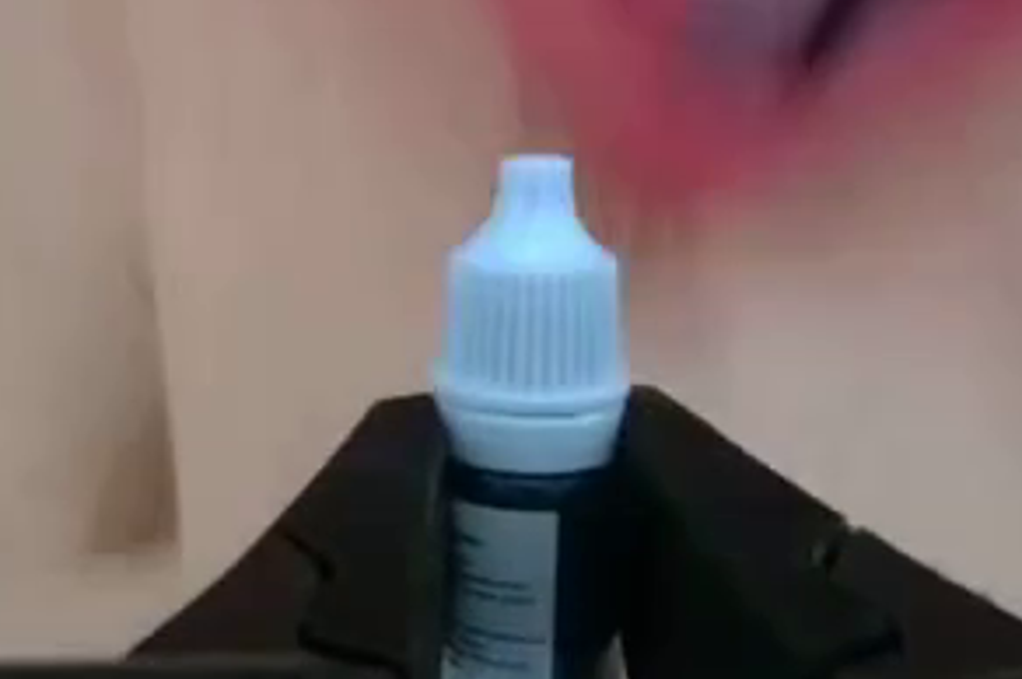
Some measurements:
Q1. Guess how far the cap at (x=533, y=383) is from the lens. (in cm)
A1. 9.0 cm or so.

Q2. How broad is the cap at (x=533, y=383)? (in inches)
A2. The cap at (x=533, y=383): about 0.6 in.

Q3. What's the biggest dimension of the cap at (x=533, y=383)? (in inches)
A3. I make the cap at (x=533, y=383) about 1.1 in.

